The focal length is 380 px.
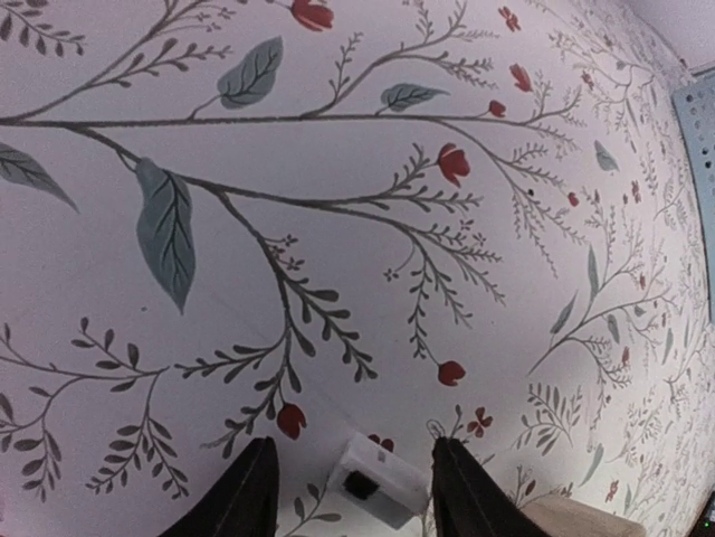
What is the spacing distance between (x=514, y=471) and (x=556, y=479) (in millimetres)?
40

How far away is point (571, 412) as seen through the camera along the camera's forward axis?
0.514 feet

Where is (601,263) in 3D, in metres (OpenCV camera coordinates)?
(0.133, 0.000, 0.175)

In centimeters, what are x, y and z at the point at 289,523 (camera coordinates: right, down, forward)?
(-1.9, 7.9, 9.6)

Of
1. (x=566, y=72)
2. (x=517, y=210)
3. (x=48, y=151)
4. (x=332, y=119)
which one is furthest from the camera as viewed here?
(x=566, y=72)

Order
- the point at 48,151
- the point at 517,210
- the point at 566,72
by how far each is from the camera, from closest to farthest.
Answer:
1. the point at 48,151
2. the point at 517,210
3. the point at 566,72

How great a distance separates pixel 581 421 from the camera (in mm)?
161

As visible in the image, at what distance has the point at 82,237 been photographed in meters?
0.08

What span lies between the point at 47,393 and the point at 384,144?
4.89 inches

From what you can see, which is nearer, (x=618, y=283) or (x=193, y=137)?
(x=193, y=137)

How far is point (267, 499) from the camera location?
0.08 metres

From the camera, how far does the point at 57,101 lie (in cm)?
7.7

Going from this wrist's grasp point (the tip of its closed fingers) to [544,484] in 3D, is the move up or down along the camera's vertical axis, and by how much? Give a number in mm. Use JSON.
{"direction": "down", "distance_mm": 55}

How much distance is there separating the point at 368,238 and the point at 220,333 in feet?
0.17

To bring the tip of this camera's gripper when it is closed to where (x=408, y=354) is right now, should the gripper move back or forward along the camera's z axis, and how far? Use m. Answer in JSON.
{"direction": "forward", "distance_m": 0.024}

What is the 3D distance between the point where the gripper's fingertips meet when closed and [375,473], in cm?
1.5

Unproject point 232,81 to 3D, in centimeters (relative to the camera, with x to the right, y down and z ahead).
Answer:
(-3.6, -5.4, 10.0)

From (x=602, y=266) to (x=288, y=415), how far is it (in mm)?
175

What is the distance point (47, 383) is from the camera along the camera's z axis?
0.238ft

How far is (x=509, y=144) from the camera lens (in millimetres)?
148

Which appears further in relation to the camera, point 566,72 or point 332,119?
point 566,72

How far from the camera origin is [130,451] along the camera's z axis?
0.263ft

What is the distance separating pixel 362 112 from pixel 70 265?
98 millimetres

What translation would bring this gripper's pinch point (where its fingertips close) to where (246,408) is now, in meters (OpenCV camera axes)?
(-0.029, -0.013, 0.002)

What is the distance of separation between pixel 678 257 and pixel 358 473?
31.8cm

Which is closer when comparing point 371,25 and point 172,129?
point 172,129

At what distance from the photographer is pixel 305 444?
10.1cm
